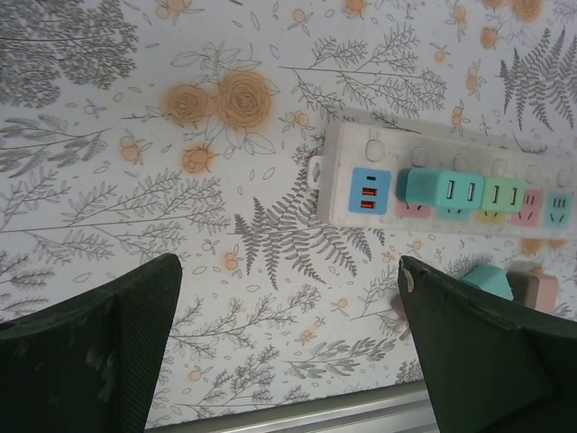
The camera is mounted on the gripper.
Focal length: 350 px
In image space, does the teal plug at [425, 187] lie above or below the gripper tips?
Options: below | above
above
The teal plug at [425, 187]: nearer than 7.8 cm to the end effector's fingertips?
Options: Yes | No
No
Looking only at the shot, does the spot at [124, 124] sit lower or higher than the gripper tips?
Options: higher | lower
higher
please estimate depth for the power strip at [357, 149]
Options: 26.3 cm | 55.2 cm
26.3 cm
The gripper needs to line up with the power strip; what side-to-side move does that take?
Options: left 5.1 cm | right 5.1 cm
right 5.1 cm
